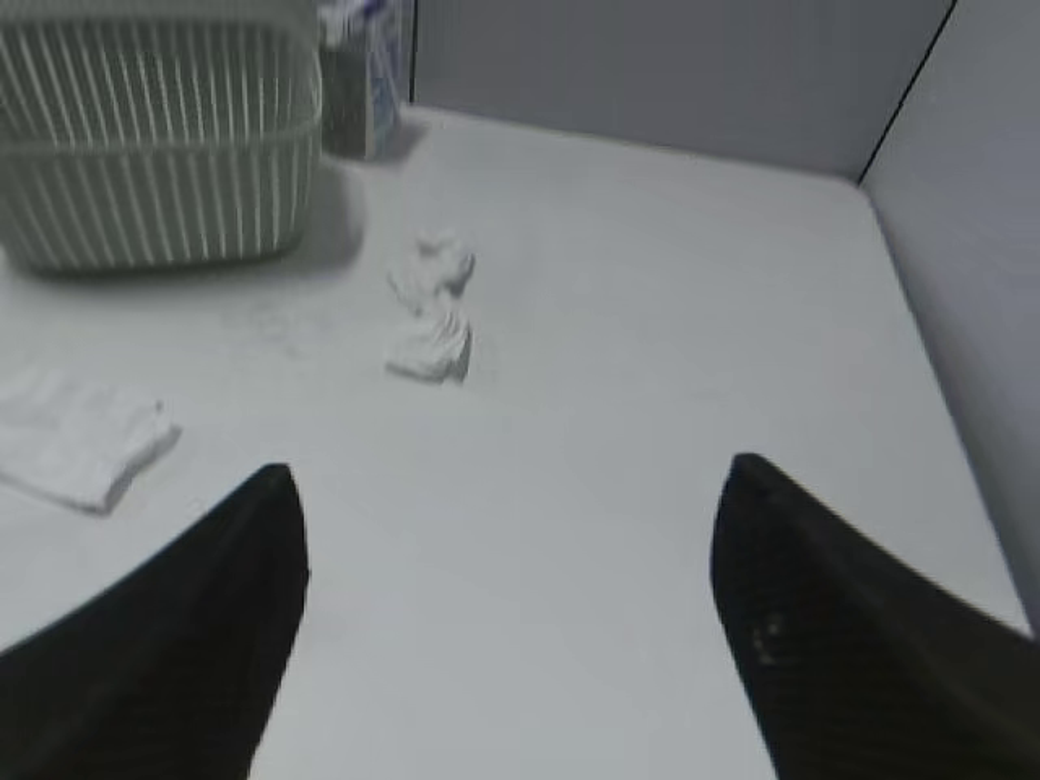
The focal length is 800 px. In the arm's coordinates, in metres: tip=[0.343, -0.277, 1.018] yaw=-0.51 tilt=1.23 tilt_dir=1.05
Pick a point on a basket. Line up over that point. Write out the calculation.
Basket: at (164, 163)
Where the gripper would land: below the picture
Offset right in the picture ~ -0.178 m
Offset up in the picture ~ 0.321 m
Picture right, in the arm's axes = (cos(yaw), sin(yaw)) = (cos(-0.51), sin(-0.51)) = (0.873, -0.488)
Picture up, in the arm's axes = (-sin(yaw), cos(yaw)) = (0.488, 0.873)
Move = offset right * picture right + offset up * picture up = -0.178 * (0.873, -0.488) + 0.321 * (0.488, 0.873) = (0.001, 0.367) m
New position = tip + move = (0.343, -0.277) + (0.001, 0.367) = (0.344, 0.090) m
Length of the move = sqrt(0.001**2 + 0.367**2) = 0.367 m
Lined up to begin with (within 0.02 m)? 0.367 >= 0.02, so no
